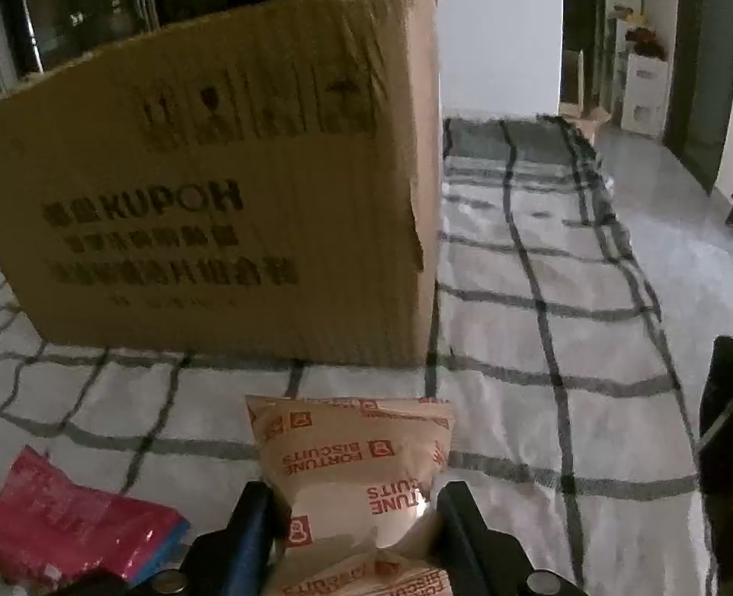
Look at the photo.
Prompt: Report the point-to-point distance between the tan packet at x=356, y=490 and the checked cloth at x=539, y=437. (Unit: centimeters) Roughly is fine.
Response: 10 cm

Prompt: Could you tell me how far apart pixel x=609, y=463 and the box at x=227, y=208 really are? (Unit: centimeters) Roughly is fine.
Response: 17 cm

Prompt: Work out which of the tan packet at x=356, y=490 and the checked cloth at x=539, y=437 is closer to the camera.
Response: The tan packet

